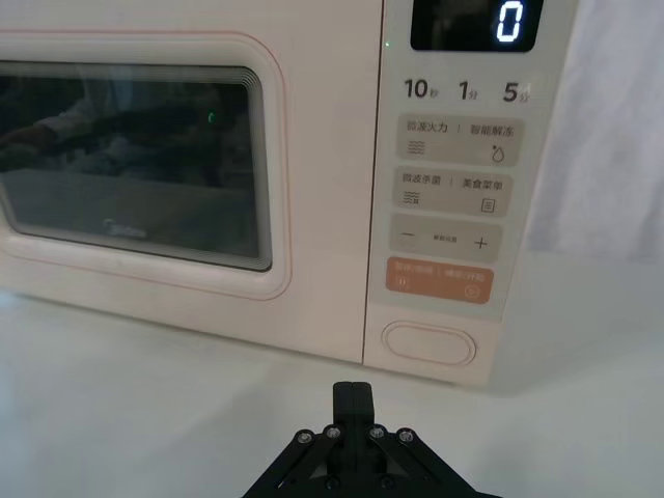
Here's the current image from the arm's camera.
The orange rectangular button at (440, 280) — depth? In millimetres, please. Reply in plain English.
That's 234 millimetres.
Please tell me how long the orange rectangular button at (440, 280) is. In millimetres, please. Reply in plain English.
Best guess, 59 millimetres.
